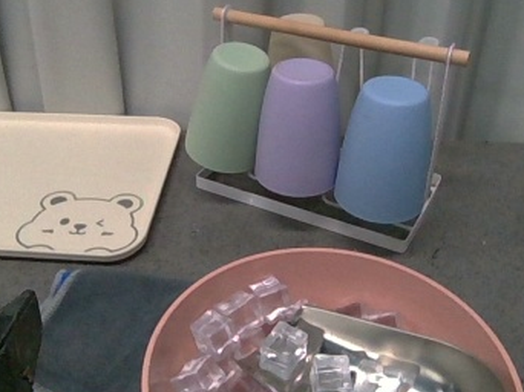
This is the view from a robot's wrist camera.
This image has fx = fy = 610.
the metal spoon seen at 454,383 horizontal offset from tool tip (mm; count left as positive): -109
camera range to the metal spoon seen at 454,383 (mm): 315
